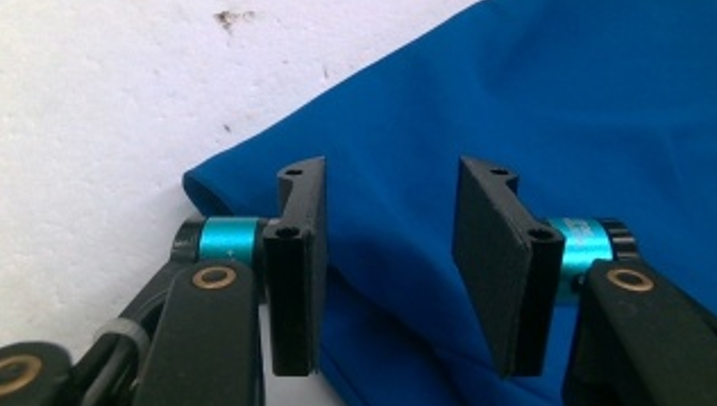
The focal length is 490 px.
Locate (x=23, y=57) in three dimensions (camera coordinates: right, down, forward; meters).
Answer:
(-0.097, -0.042, 0.140)

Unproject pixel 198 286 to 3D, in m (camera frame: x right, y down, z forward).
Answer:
(-0.023, 0.012, 0.070)

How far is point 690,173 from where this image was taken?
0.174 meters

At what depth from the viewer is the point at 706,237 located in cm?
16.6

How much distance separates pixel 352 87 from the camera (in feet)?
0.524

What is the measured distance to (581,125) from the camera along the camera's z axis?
176 mm

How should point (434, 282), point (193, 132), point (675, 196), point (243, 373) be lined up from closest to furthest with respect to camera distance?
1. point (243, 373)
2. point (434, 282)
3. point (193, 132)
4. point (675, 196)

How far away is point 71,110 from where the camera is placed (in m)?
0.136

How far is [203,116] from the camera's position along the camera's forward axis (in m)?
0.144

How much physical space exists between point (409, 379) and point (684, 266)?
98 millimetres

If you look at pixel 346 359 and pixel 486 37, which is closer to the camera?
pixel 346 359

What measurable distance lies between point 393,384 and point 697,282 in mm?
103

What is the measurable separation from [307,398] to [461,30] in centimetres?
13.5

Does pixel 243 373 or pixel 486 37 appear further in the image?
pixel 486 37

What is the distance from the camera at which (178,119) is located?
142mm

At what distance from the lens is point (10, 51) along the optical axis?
140 millimetres

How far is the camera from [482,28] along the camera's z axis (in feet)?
0.596

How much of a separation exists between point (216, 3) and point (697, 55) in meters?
0.194

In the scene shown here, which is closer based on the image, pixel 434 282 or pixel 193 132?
pixel 434 282

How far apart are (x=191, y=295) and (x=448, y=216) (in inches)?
3.49

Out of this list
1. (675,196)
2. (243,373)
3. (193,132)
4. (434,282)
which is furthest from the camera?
(675,196)

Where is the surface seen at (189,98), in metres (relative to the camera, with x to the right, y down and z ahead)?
(-0.051, -0.031, 0.146)

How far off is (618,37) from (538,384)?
0.154 metres
